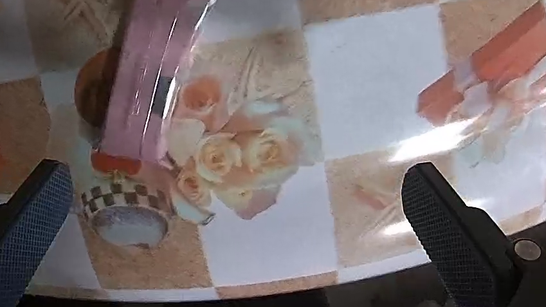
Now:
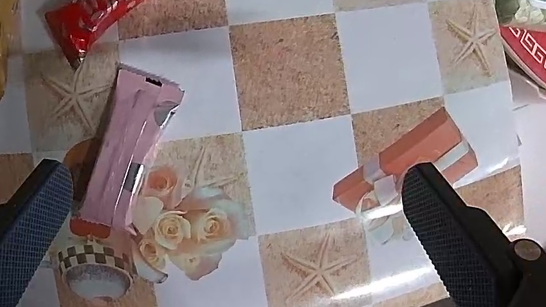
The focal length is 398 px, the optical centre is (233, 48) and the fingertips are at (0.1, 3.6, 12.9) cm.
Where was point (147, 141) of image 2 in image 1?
[178, 48]
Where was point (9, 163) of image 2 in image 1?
[13, 91]
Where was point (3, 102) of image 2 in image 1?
out of view
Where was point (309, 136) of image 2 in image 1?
[388, 31]
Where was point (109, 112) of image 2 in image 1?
[127, 13]
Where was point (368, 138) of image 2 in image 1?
[460, 34]
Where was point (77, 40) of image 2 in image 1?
out of view
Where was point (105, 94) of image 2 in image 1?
out of view
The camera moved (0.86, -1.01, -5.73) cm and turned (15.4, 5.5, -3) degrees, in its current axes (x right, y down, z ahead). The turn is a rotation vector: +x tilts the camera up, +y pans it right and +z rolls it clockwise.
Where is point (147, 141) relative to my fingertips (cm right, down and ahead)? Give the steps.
In image 1: (178, 48)
Lens distortion: too large to triangulate
Estimated depth ~ 23.0 cm
Right of the camera ~ -5.2 cm
Down from the camera ~ 5.6 cm
From the fingertips = (right, down, depth) - fingertips = (-5.2, 5.6, 23.0) - (0.1, 3.6, 12.9) = (-5.3, 2.0, 10.1) cm
Between the fingers? no
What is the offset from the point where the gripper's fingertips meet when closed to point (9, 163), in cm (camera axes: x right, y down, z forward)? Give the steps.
In image 1: (13, 91)
Lens distortion: too large to triangulate
Estimated depth ~ 22.5 cm
Right of the camera ~ -14.9 cm
Down from the camera ~ 7.6 cm
From the fingertips = (right, down, depth) - fingertips = (-14.9, 7.6, 22.5) - (0.1, 3.6, 12.9) = (-15.0, 4.0, 9.6) cm
Between the fingers? no
